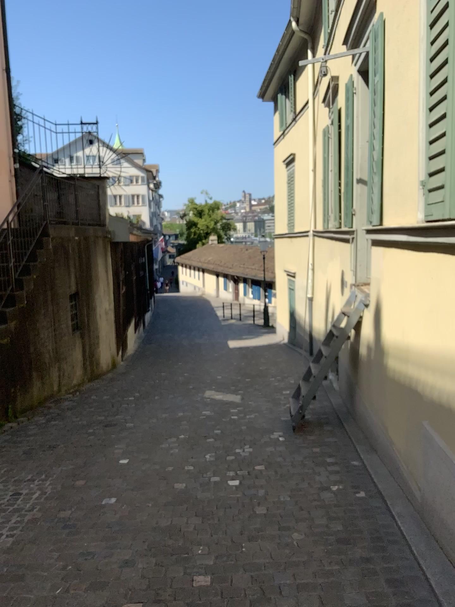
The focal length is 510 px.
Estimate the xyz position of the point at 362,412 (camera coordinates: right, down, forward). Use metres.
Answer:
(1.25, 1.03, 4.74)

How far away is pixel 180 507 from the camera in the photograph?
3.47 meters

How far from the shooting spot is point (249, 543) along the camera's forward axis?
2.94 metres

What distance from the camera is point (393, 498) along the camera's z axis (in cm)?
334

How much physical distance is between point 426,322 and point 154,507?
216 centimetres

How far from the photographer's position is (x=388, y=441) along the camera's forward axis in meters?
3.78

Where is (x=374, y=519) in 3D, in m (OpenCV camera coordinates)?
(0.90, 1.34, 3.15)

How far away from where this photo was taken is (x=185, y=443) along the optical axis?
4965mm

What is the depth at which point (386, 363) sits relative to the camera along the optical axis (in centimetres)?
392

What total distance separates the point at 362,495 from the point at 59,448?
2980mm

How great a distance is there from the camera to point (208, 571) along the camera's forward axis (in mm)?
2654

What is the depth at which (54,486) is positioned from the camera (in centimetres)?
398

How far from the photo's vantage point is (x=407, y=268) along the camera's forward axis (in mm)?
3279

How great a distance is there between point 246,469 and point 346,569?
161 cm

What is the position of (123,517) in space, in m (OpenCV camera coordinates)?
(-0.69, 1.42, 3.36)
